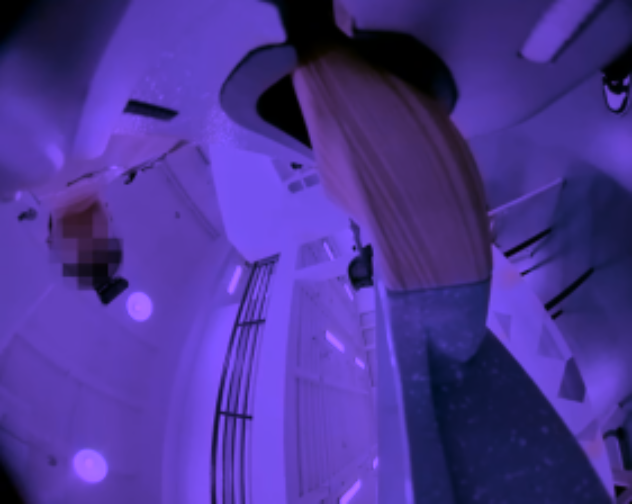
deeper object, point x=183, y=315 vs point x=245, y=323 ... point x=183, y=315
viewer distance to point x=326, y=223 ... 3.32m
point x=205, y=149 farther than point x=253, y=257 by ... 1.47m
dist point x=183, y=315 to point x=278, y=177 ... 3.66m
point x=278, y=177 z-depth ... 2.69m
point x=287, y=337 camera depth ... 2.32m
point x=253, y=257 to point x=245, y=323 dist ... 1.54m
